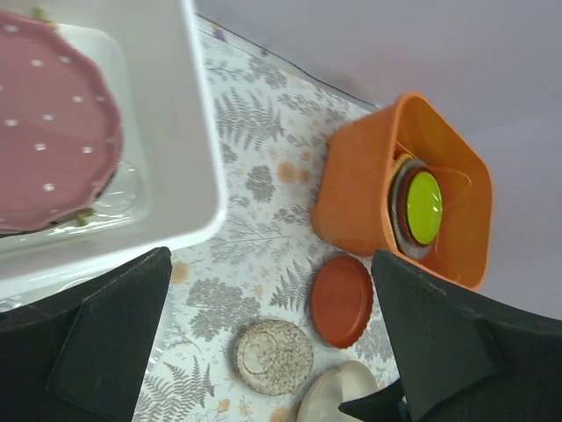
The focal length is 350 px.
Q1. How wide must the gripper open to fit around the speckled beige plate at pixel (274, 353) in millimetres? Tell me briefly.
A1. 125 millimetres

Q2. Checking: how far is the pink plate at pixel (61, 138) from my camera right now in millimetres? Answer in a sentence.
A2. The camera is 333 millimetres from the pink plate at pixel (61, 138).

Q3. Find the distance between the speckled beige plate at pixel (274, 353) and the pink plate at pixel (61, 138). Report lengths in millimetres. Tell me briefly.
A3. Around 428 millimetres.

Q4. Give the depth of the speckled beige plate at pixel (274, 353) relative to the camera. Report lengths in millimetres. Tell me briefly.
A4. Somewhere near 556 millimetres.

